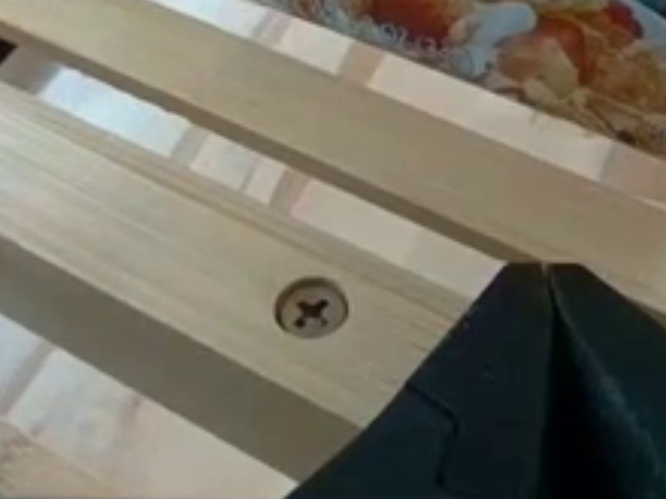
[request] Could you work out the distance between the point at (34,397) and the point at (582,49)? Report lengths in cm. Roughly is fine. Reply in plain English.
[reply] Straight-line distance, the point at (34,397) to the point at (582,49): 24 cm.
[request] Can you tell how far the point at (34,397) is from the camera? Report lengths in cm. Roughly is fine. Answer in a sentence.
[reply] The camera sees the point at (34,397) at a depth of 31 cm.
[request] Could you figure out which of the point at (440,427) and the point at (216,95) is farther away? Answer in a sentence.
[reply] Of the point at (440,427) and the point at (216,95), the more remote from the camera is the point at (216,95).
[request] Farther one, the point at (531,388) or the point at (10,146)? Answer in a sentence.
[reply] Between the point at (531,388) and the point at (10,146), the more distant from the lens is the point at (10,146).
